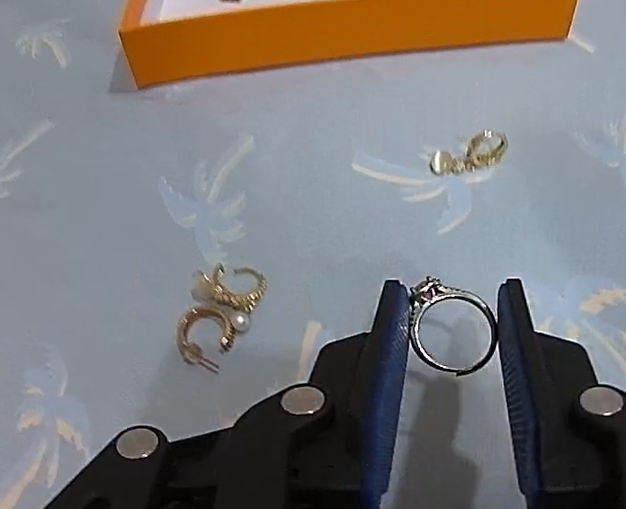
Input: What's the distance to the spot at (142,17) from the camera position? Round it. Say it as you would aloud.
Output: twenty-four centimetres
Input: What is the distance between the camera and the spot at (183,238)? Round it. Say it as you would aloud.
Output: nineteen centimetres
Input: Is it the spot at (169,261) or the spot at (611,404) that's farther from the camera?
Output: the spot at (169,261)
Input: Please compute the straight-line distance between the spot at (142,17) and the spot at (224,197). Round it. Say it as you would aloud.
Output: eleven centimetres
Input: the depth at the spot at (245,139)? Round it. Say it as you would aloud.
Output: twenty-one centimetres
Input: Please tell me the depth of the spot at (138,184) as seen from the camera. Round it. Say it as you would aloud.
Output: twenty centimetres
